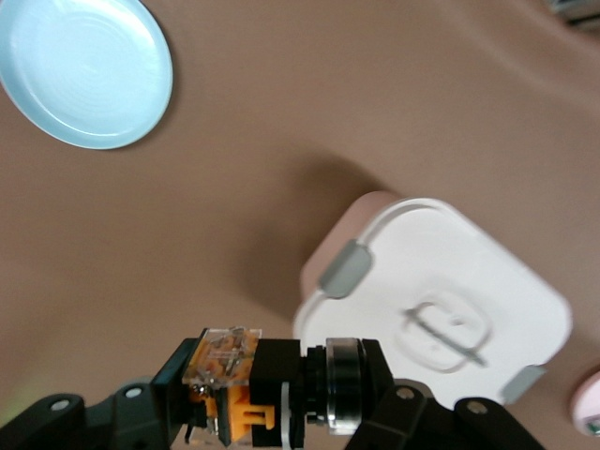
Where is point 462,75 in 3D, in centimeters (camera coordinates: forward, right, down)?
(48.4, 21.4, -20.6)

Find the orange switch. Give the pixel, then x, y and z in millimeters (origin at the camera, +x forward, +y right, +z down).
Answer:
[247,404], at (120, -19, 58)

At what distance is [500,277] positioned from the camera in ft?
1.384

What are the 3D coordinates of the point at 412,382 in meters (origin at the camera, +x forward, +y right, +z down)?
(0.120, 0.036, 0.051)

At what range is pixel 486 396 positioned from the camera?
481 millimetres

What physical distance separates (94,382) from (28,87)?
434 millimetres

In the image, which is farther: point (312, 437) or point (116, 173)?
point (312, 437)

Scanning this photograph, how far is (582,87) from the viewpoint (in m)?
0.511

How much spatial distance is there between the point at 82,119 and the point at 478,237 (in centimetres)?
48.2

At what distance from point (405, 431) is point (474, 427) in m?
0.022

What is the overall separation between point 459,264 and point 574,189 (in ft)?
1.037

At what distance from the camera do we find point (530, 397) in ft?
2.376

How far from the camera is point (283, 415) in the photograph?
0.117 metres

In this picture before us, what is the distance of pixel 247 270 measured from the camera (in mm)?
540

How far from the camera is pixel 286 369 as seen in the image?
0.123 metres

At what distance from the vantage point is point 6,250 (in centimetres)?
48.1

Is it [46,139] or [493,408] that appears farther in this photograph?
[46,139]

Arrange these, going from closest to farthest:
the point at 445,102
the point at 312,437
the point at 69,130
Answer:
1. the point at 69,130
2. the point at 445,102
3. the point at 312,437
